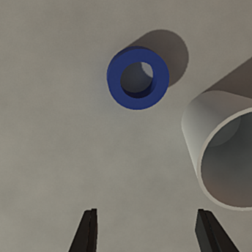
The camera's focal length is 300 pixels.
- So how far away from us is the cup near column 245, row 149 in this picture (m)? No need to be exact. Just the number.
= 0.29
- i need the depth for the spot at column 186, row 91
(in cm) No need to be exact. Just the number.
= 29
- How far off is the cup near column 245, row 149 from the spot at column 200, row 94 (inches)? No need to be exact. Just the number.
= 3
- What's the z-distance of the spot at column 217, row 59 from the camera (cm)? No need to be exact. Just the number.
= 28
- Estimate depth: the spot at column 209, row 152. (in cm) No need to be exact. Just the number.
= 30
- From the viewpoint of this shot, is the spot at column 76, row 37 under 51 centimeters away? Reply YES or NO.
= YES
